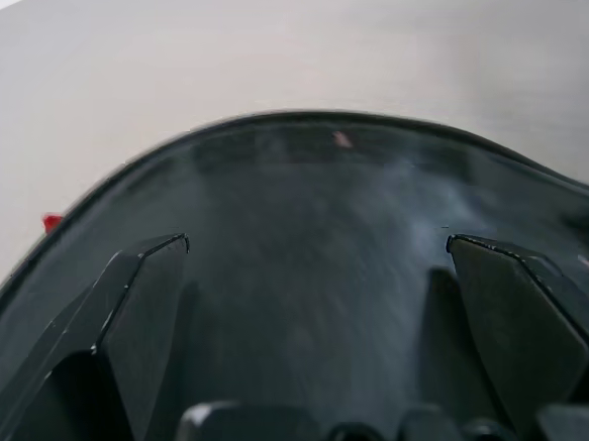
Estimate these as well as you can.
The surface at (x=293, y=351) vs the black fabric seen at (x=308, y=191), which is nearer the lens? the surface at (x=293, y=351)
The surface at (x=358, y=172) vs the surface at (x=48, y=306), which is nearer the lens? the surface at (x=48, y=306)
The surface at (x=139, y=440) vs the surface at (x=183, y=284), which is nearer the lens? the surface at (x=139, y=440)
